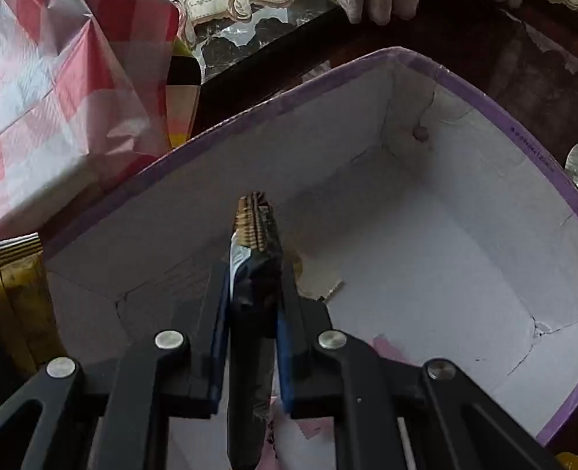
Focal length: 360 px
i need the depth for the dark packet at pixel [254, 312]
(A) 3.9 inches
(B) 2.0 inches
(A)
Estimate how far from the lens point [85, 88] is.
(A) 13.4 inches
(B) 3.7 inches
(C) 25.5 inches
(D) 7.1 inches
(D)
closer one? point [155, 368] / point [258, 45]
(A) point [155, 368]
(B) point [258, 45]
(A)
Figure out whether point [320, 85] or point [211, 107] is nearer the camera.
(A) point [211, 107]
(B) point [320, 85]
(B)
